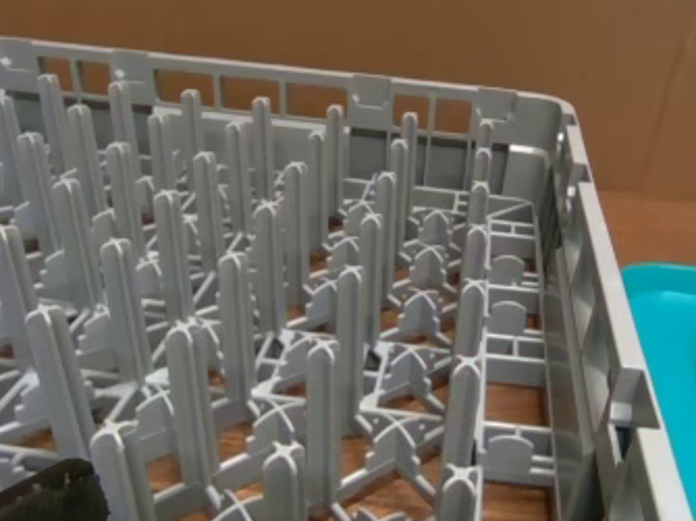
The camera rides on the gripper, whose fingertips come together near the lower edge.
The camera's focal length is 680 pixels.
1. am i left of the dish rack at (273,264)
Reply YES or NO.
NO
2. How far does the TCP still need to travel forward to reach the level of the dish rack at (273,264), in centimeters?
23.9 cm
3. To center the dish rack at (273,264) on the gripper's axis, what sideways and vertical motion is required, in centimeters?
8.1 cm to the left / 8.3 cm down
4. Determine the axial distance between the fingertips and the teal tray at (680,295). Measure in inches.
13.1 in
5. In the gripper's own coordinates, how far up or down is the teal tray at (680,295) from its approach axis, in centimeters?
15.3 cm down
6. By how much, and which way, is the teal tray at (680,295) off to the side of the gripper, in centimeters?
17.0 cm to the right
